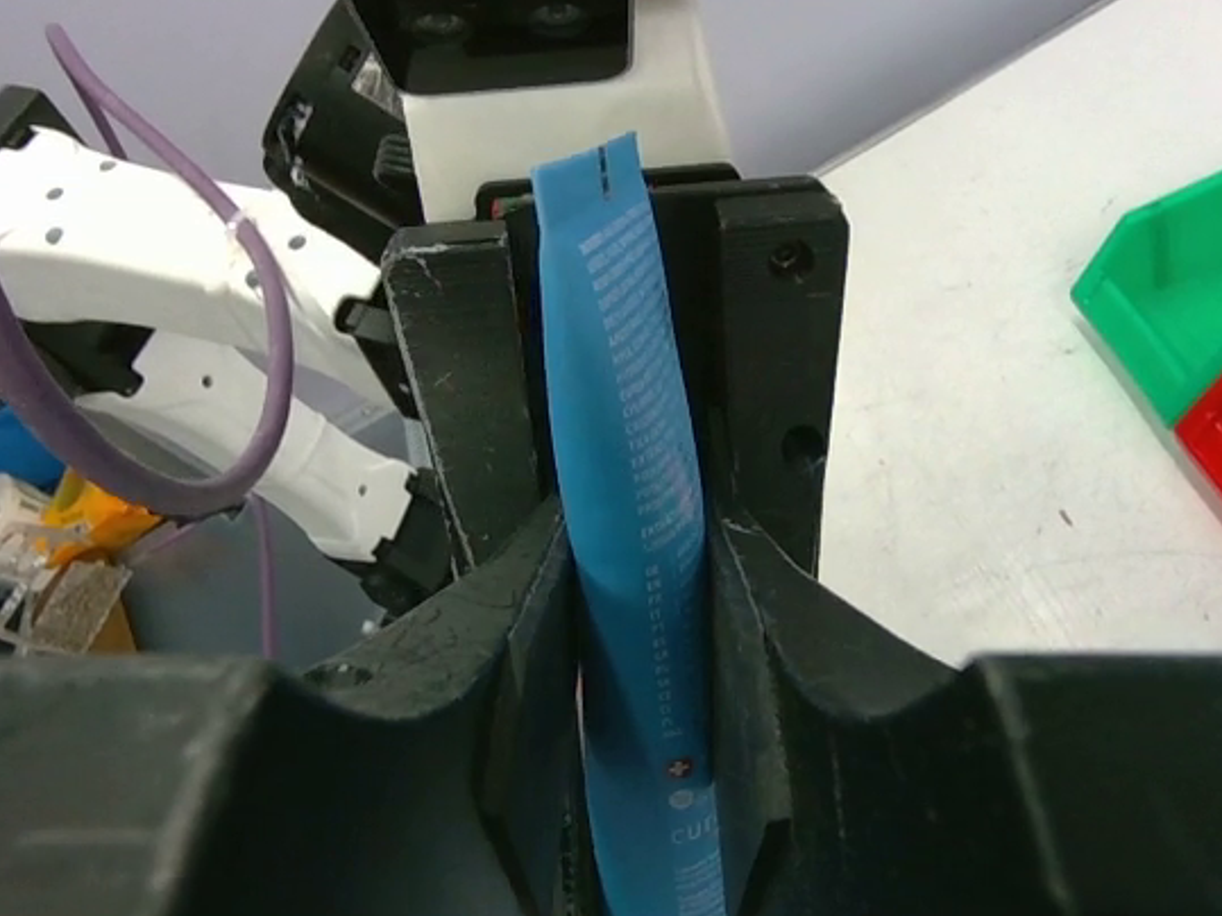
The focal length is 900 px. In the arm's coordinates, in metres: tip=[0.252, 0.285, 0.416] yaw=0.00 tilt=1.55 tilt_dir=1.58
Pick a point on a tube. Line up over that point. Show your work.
Tube: pixel (629, 431)
Where the gripper would land: (993, 912)
Error right in the picture ≈ 0.015 m, after correcting for the viewing angle (in raw pixels, the point is left of the landing spot)
Error up in the picture ≈ -0.012 m, after correcting for the viewing angle (in raw pixels, the point is above the landing spot)
Picture right, in the arm's axes = (cos(yaw), sin(yaw)) = (cos(0.00), sin(0.00)) = (1.000, 0.000)
Picture up, in the arm's axes = (-sin(yaw), cos(yaw)) = (0.000, 1.000)
Move = error right × picture right + error up × picture up = 0.015 × (1.000, 0.000) + (-0.012) × (0.000, 1.000) = (0.015, -0.012) m
New position = tip + move = (0.252, 0.285) + (0.015, -0.012) = (0.267, 0.273) m
Length of the move = √(0.015² + (-0.012)²) = 0.019 m
Lined up to begin with (within 0.02 m)? 0.019 < 0.02, so yes
